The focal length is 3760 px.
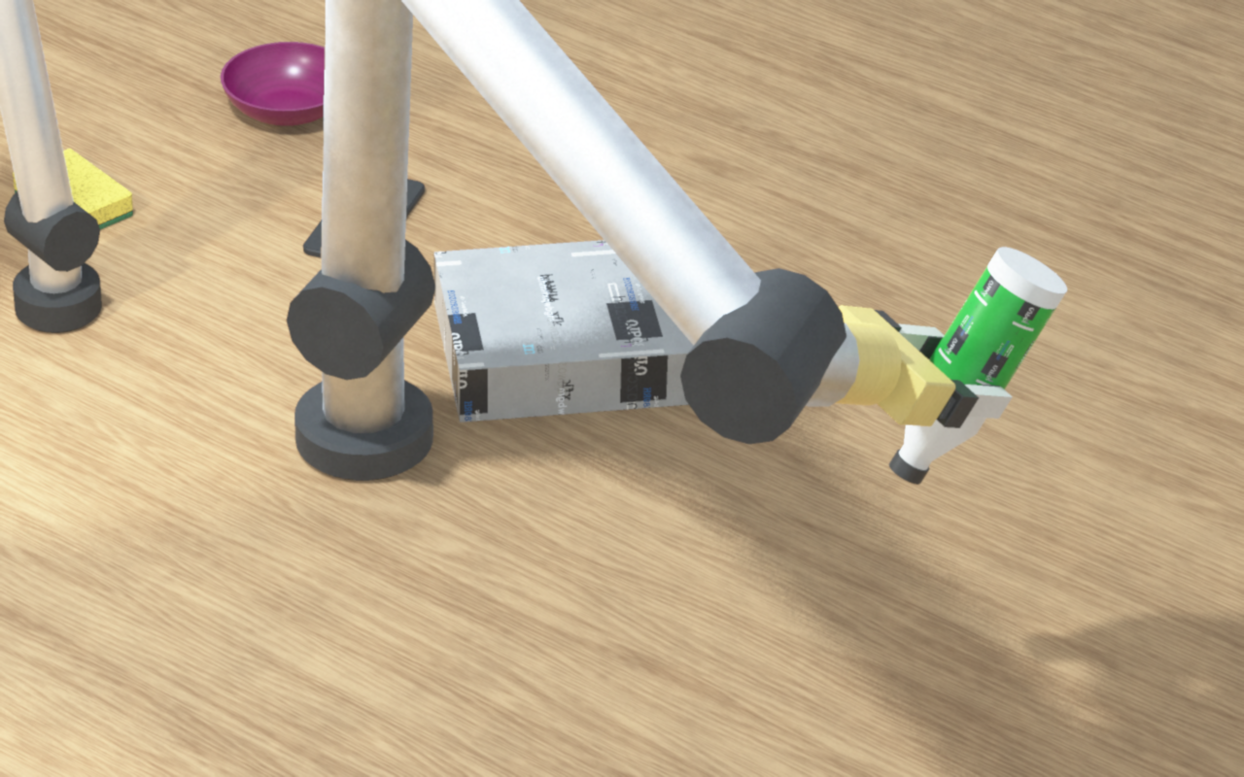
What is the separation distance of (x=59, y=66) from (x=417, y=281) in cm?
74.4

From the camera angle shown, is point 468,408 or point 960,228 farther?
point 960,228

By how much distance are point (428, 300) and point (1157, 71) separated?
3.171ft

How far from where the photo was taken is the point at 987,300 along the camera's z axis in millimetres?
2919

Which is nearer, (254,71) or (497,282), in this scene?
(497,282)

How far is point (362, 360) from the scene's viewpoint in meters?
3.161

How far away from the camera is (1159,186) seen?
3.644 metres

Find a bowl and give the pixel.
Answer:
[277,83]

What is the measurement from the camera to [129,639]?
3057 millimetres

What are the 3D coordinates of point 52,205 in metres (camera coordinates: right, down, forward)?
(-0.505, -0.163, 3.335)

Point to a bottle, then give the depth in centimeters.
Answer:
[984, 347], 292.5 centimeters

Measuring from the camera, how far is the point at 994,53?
383.9 centimetres

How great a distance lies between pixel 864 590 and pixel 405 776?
443mm

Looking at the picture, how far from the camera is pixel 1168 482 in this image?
10.701ft

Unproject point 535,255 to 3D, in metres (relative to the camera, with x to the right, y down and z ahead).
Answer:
(-0.079, -0.121, 3.418)

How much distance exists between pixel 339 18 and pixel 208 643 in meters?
0.518

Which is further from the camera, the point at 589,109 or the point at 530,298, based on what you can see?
the point at 530,298

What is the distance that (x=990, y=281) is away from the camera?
2920mm

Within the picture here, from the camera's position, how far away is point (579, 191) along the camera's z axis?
281.6 centimetres
